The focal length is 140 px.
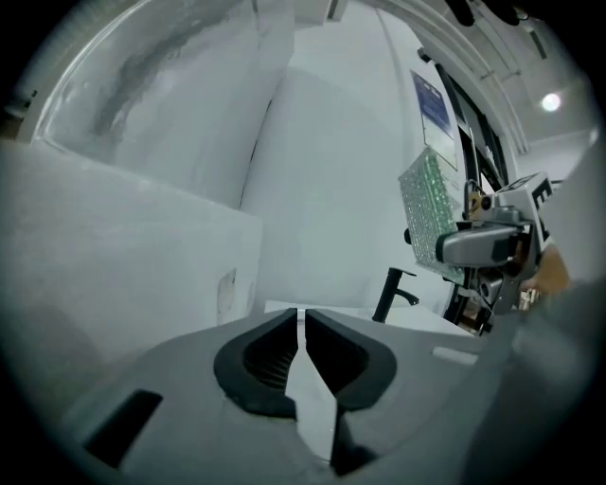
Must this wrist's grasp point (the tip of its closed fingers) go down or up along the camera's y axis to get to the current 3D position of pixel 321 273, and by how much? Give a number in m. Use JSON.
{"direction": "down", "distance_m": 0.050}

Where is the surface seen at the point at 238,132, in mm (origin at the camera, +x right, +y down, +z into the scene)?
(-126, -211, 226)

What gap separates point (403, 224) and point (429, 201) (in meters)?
0.47

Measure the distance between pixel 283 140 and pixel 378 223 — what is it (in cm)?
42.0

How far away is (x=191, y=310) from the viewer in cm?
8.2

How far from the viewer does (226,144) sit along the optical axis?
0.20 meters

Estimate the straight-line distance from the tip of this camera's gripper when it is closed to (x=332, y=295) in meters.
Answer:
0.38

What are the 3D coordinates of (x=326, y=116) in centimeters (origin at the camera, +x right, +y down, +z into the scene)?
(8.2, -44.0, 40.8)

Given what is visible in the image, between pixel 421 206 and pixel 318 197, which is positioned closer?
pixel 421 206

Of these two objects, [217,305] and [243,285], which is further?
[243,285]

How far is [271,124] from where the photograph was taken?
1.253 ft

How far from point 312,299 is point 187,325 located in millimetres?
406

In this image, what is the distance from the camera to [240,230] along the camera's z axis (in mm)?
195

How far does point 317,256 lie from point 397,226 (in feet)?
1.09

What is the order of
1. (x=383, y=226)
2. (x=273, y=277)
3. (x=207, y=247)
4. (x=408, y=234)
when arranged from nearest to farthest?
1. (x=207, y=247)
2. (x=408, y=234)
3. (x=273, y=277)
4. (x=383, y=226)

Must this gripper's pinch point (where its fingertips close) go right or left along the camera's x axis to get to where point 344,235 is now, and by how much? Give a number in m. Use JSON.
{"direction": "right", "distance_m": 0.125}

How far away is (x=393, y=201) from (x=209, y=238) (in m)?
0.58

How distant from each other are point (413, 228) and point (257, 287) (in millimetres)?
409

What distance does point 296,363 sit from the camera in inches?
8.04

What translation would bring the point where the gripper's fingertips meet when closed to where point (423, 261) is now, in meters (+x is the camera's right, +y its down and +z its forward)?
(0.134, -0.028, 0.028)

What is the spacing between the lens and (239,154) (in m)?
0.26

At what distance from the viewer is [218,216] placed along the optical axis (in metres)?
0.12

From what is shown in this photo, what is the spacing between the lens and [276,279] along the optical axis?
0.42m

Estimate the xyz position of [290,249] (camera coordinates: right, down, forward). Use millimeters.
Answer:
(-38, 27, 420)

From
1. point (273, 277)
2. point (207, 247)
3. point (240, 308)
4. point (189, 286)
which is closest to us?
point (189, 286)

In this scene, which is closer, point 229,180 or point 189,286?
point 189,286

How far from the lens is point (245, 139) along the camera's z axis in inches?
10.66
